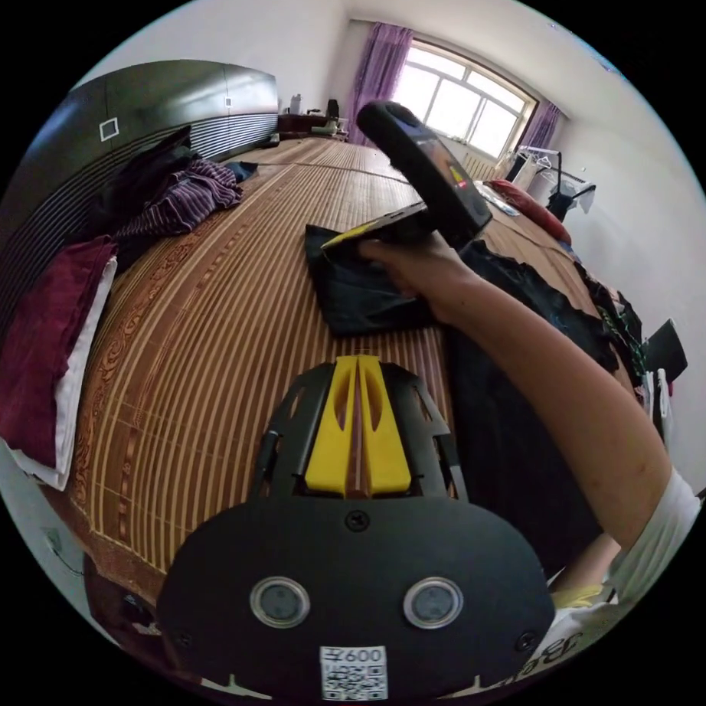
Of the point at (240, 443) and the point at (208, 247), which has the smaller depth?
point at (240, 443)
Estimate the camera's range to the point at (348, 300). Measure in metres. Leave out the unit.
0.303
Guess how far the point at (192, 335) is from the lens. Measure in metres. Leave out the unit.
0.230
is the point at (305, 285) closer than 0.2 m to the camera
No.
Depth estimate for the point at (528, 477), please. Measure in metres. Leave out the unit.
0.213
